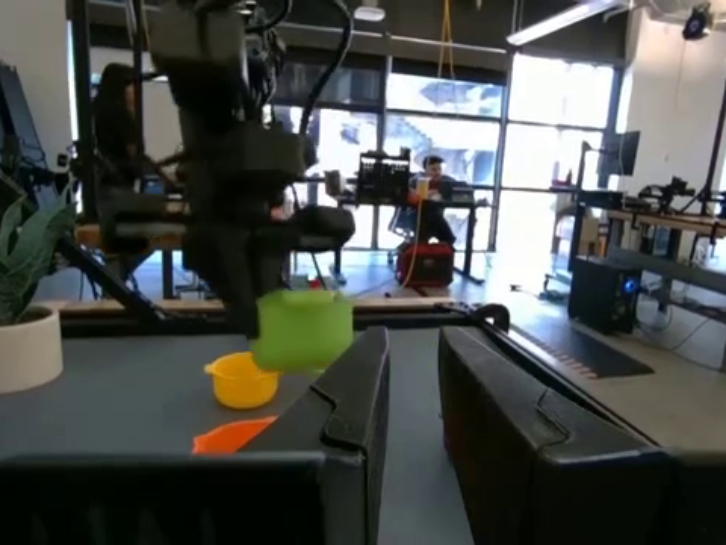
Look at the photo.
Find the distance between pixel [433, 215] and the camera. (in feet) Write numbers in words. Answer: twelve feet
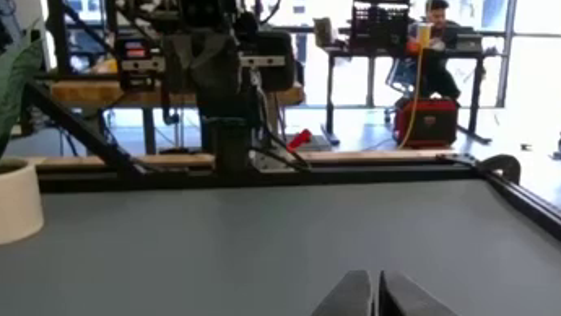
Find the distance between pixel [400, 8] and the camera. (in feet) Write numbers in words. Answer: ten feet
